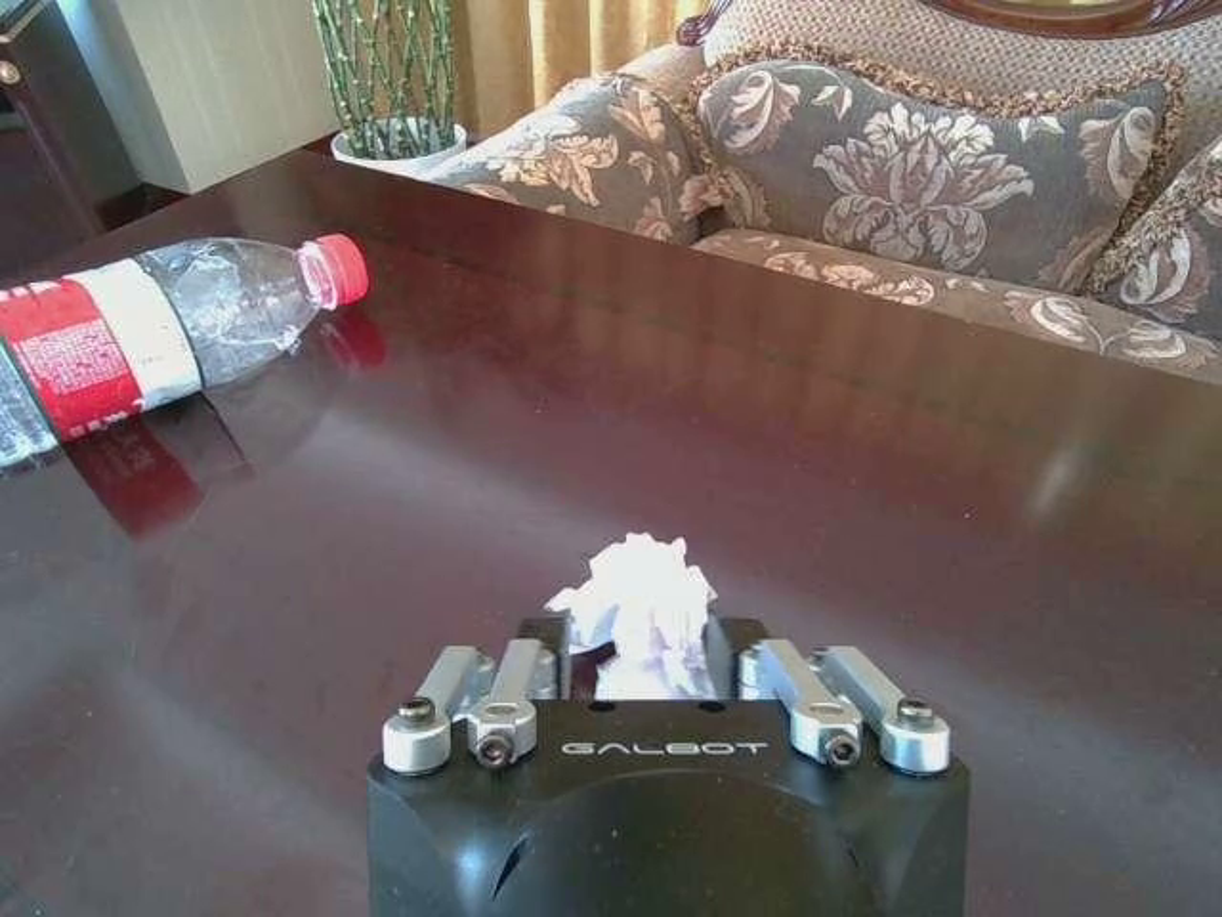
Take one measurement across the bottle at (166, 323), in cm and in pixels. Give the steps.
True size ≈ 5.9 cm
Endpoints: (140, 254), (192, 390)
Size in pixels = √((192 - 140)² + (390 - 254)²) = 146 px
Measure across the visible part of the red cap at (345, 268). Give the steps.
True size ≈ 3.1 cm
Endpoints: (333, 236), (357, 298)
Size in pixels = √((357 - 333)² + (298 - 236)²) = 66 px
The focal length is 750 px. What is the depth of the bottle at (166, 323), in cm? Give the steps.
Distance = focal length × true size / size in pixels = 750 × 5.9 / 146 = 30.3 cm
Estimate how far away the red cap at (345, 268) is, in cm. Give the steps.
Distance = focal length × true size / size in pixels = 750 × 3.1 / 66 = 35.2 cm
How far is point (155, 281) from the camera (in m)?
0.297
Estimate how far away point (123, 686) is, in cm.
23.0
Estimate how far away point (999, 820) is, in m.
0.194
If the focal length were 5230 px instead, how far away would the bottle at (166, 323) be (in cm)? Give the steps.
Distance = focal length × true size / size in pixels = 5230 × 5.9 / 146 = 211.3 cm
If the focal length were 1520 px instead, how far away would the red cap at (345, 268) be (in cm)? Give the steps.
Distance = focal length × true size / size in pixels = 1520 × 3.1 / 66 = 71.4 cm
